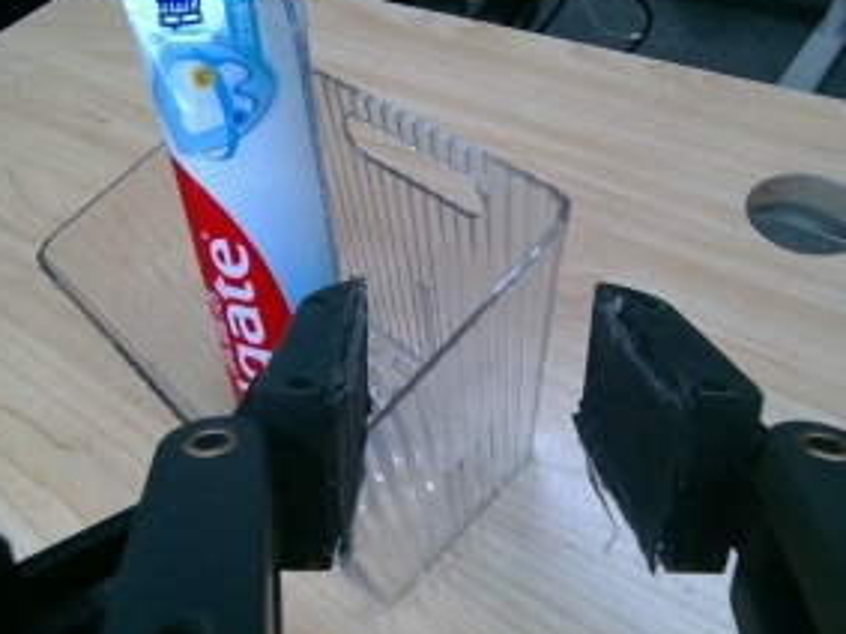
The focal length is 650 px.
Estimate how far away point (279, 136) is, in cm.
16.5
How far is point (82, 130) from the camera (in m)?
0.392
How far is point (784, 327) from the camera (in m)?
0.248
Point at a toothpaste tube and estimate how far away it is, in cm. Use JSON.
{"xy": [213, 7], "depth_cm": 15.1}
